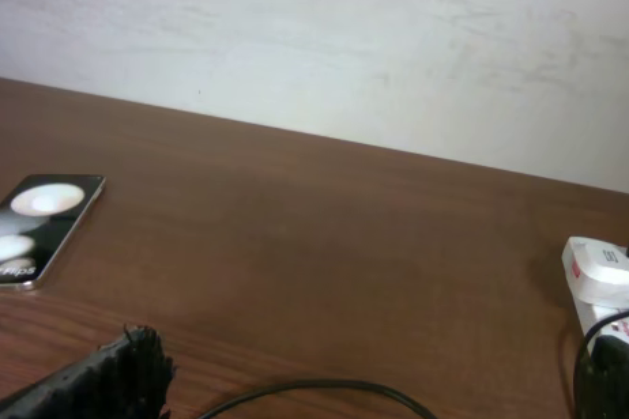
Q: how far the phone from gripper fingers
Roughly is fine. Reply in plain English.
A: It's 38 cm.
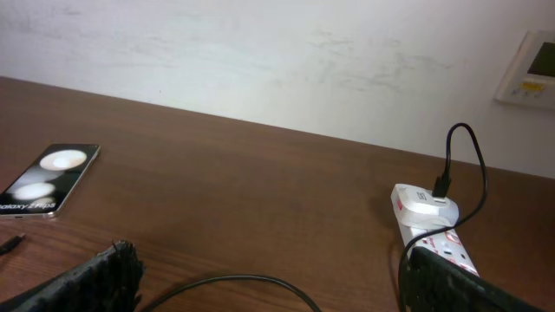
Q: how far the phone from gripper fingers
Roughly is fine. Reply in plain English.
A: It's 38 cm.
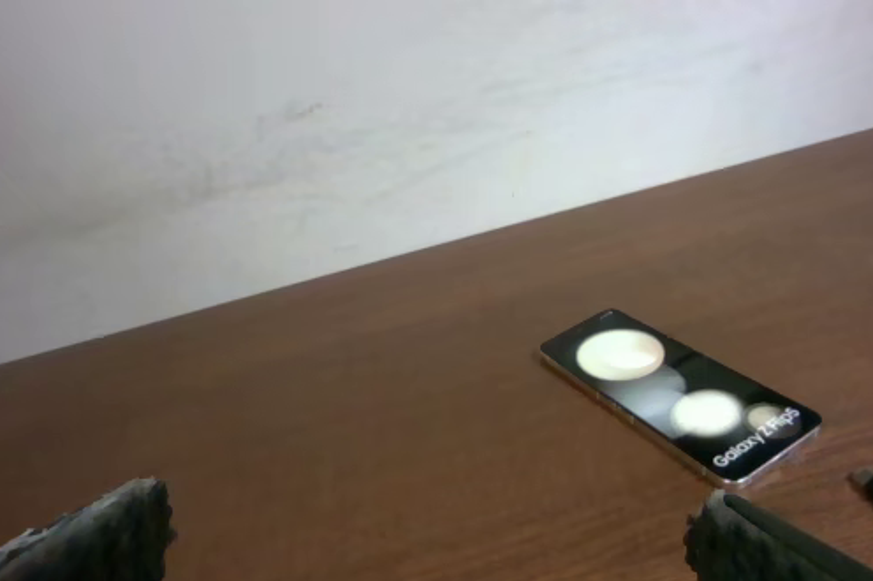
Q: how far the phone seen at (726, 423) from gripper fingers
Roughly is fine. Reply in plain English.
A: It's 27 cm.
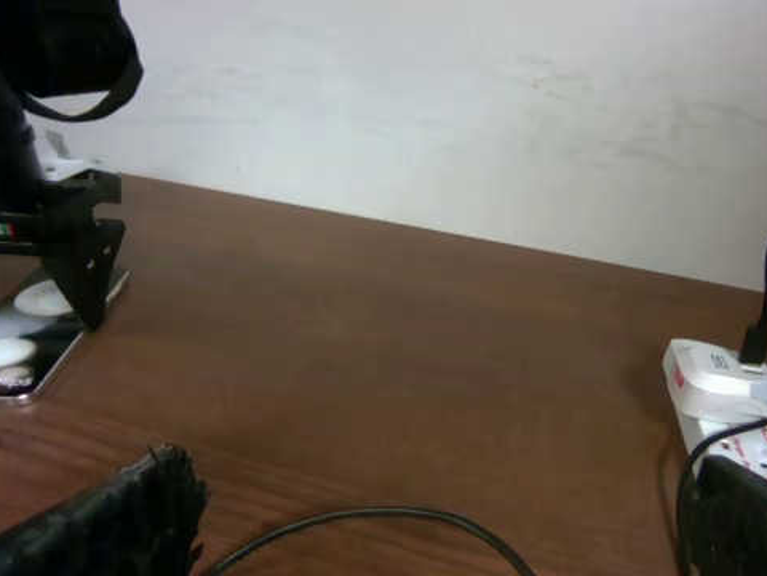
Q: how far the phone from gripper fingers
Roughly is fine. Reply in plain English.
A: It's 38 cm.
